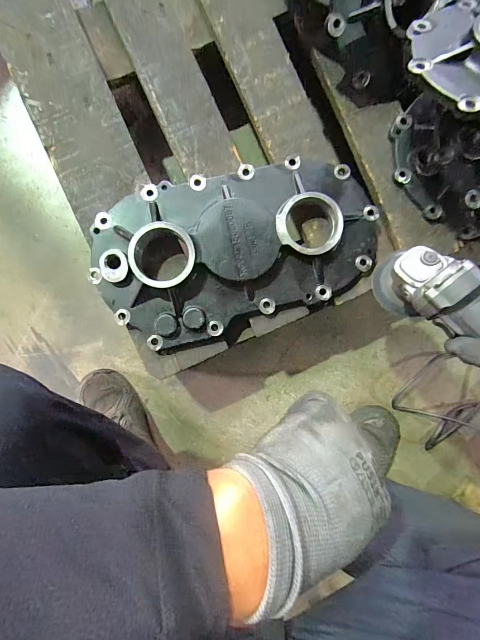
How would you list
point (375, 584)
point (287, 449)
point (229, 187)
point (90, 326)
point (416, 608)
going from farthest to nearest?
point (90, 326) > point (229, 187) > point (375, 584) > point (416, 608) > point (287, 449)

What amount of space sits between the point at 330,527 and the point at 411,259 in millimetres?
338

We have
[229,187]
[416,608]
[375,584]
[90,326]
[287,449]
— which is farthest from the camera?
[90,326]

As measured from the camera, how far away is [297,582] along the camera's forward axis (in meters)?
0.155

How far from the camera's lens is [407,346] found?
664mm

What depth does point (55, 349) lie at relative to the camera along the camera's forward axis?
0.648 meters

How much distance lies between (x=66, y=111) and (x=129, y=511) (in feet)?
1.833

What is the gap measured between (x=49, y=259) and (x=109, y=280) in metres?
0.240

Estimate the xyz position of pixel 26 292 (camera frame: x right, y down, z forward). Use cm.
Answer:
(-39.6, -5.1, 64.0)

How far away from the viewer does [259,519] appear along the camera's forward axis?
0.159m

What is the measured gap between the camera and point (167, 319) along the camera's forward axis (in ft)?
1.589

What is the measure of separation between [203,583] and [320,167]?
0.511m

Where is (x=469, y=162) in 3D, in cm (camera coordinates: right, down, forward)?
(30.1, -20.7, 45.4)

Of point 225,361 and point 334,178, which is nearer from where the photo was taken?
point 334,178

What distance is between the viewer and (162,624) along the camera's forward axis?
5.41 inches

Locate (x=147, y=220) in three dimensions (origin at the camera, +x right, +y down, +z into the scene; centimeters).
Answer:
(-13.2, -14.2, 49.1)

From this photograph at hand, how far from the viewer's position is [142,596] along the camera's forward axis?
0.141m

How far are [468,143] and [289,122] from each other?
0.787 feet

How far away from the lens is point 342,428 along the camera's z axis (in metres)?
0.224

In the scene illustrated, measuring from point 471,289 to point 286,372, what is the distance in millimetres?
357

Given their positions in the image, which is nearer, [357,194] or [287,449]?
[287,449]

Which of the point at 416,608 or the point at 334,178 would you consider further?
the point at 334,178

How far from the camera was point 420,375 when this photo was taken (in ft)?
2.162
